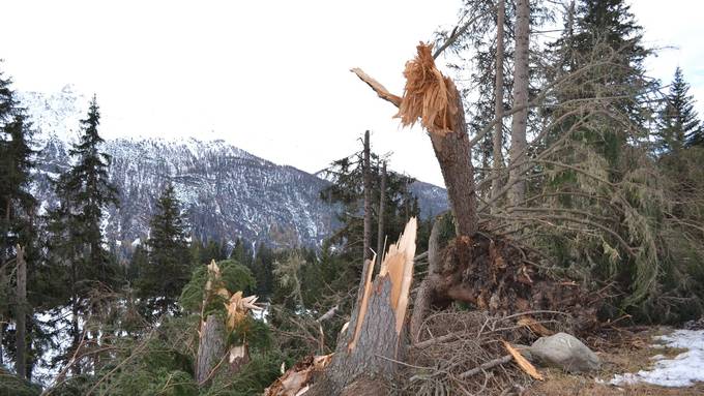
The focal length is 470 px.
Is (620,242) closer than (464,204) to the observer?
No

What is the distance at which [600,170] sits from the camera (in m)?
5.93

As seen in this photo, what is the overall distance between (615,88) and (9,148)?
16420mm

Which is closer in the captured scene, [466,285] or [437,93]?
[437,93]

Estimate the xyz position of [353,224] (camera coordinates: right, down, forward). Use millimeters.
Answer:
(48, 828, 14312)

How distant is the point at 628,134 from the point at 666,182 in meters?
0.80

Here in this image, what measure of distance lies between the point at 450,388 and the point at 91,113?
19.4 meters

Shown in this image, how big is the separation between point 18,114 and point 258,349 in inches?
608

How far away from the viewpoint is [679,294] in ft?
21.7

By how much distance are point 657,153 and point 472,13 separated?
479 centimetres

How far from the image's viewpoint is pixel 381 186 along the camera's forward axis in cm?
1405

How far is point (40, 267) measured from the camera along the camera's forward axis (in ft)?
50.0

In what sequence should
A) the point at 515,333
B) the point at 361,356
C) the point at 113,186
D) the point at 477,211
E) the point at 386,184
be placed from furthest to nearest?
the point at 113,186 > the point at 386,184 > the point at 477,211 > the point at 515,333 > the point at 361,356

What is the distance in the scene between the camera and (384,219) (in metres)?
14.6

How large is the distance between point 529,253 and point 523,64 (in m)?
4.46

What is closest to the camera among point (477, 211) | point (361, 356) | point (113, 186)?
point (361, 356)

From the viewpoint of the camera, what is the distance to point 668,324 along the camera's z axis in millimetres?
6688

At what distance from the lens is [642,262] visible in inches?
226

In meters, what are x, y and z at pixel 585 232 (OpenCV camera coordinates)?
(2.88, 0.42, 5.75)

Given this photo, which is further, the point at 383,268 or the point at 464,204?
the point at 464,204

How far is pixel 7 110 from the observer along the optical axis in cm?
1468

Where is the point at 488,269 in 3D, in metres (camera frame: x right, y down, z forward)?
(1.53, 0.80, 5.22)

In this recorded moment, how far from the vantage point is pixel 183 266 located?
59.7ft
